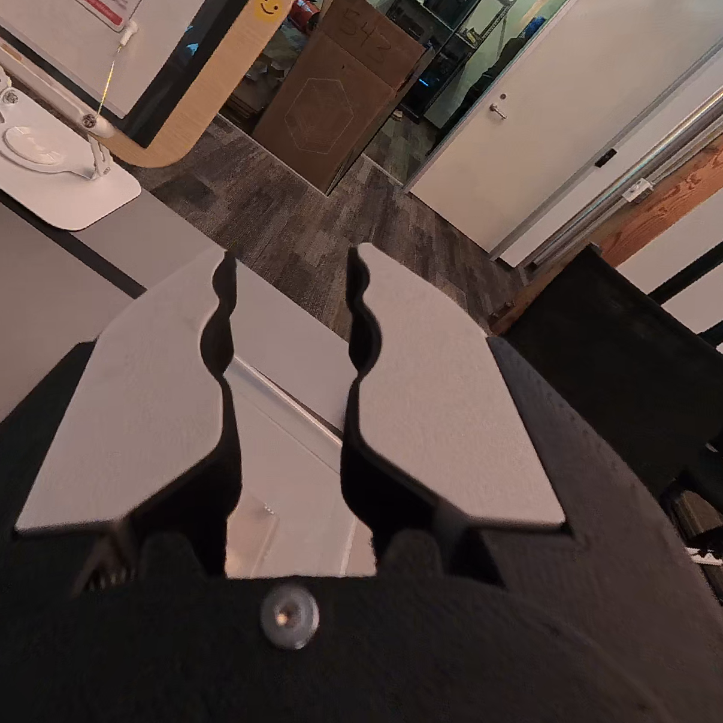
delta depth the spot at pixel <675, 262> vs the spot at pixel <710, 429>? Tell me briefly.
331.4 cm, approximately.
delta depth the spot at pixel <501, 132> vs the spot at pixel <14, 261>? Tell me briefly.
326.1 cm, approximately.
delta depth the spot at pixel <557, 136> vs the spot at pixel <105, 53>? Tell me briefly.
330.4 cm, approximately.
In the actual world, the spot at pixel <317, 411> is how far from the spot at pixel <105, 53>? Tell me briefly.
They're about 41.8 cm apart.
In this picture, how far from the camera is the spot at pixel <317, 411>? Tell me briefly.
I'd estimate 56.6 cm.
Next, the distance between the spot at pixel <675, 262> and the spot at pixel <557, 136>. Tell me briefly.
They're about 150.5 cm apart.
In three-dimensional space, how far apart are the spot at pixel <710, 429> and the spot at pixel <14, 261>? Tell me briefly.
approx 109.5 cm
